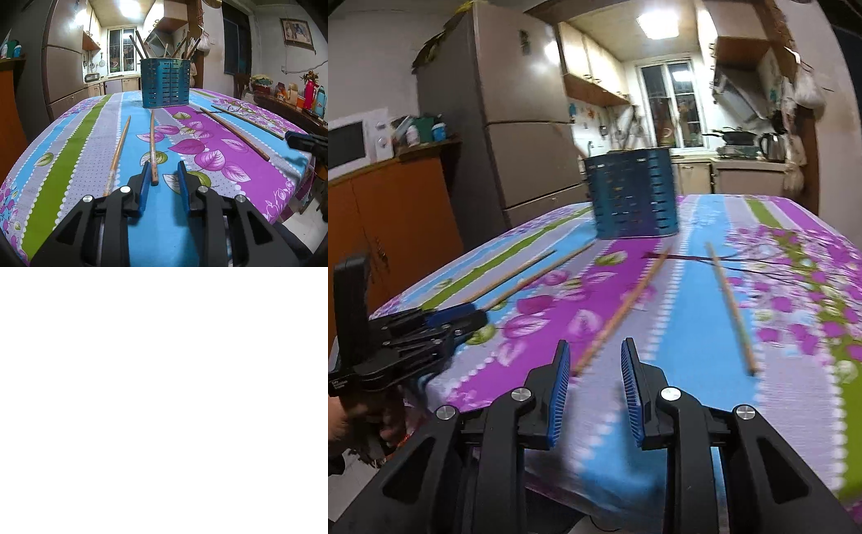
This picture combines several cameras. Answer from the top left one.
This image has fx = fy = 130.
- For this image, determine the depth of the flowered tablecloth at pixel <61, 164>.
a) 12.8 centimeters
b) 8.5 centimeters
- a) 12.8 centimeters
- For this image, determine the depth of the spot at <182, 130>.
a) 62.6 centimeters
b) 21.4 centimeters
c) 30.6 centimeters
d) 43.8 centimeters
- b) 21.4 centimeters
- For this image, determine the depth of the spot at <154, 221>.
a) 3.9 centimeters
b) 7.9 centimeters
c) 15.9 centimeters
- b) 7.9 centimeters
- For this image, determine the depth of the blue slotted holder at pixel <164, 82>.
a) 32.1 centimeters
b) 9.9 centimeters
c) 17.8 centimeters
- a) 32.1 centimeters
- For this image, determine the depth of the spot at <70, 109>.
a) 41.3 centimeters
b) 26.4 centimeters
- a) 41.3 centimeters
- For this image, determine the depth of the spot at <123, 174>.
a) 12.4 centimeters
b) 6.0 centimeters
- a) 12.4 centimeters
